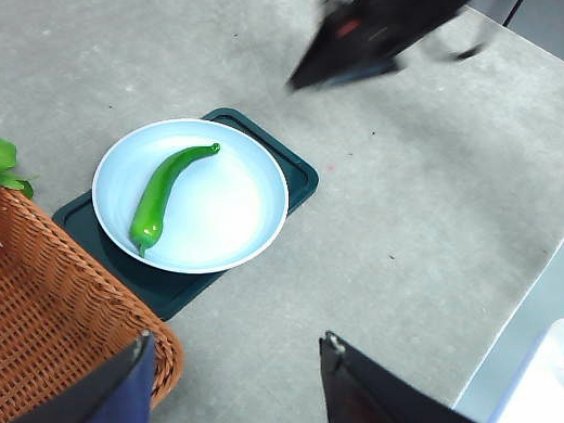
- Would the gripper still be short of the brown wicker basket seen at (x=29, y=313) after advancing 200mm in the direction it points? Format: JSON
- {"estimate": true}
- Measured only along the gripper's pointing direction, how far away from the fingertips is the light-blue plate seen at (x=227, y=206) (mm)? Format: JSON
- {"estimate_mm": 399}
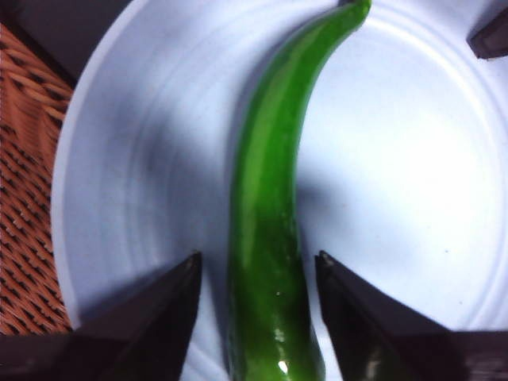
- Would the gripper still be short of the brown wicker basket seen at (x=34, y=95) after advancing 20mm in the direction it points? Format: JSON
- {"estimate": true}
